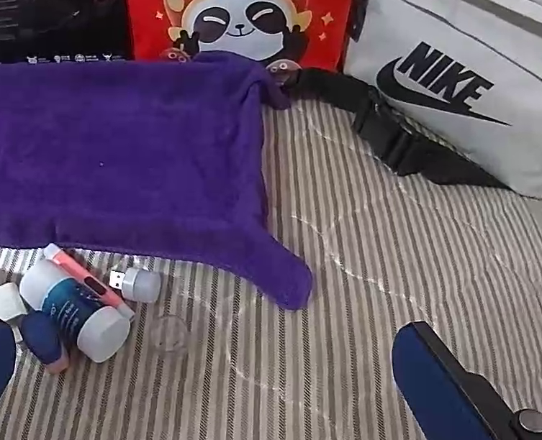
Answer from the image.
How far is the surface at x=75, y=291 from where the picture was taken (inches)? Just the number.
10.3

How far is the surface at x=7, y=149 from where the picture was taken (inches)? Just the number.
14.7

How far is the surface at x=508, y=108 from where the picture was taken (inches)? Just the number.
13.9

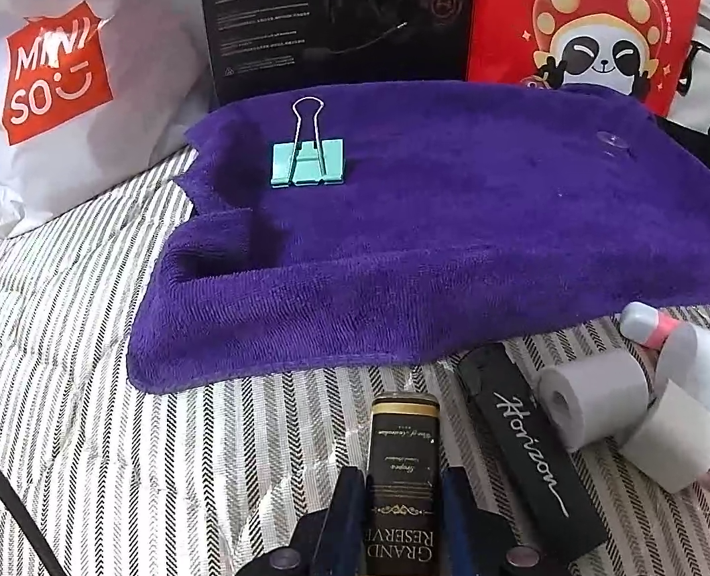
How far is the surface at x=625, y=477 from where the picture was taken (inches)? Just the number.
4.3

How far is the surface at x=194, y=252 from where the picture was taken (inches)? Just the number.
5.8

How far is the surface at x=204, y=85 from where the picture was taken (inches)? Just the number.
12.0

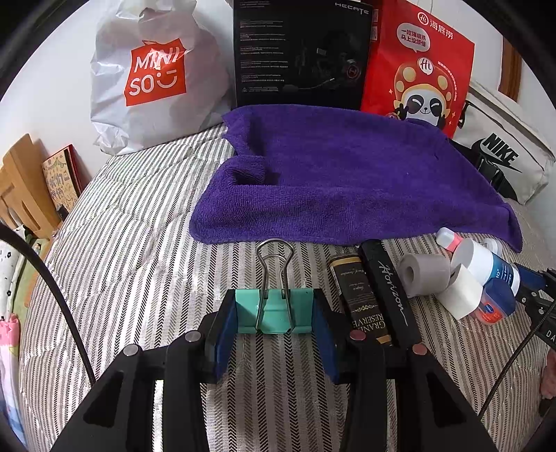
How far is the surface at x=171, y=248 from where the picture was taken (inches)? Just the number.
5.9

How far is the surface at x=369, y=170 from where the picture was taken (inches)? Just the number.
8.3

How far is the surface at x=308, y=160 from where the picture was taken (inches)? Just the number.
8.6

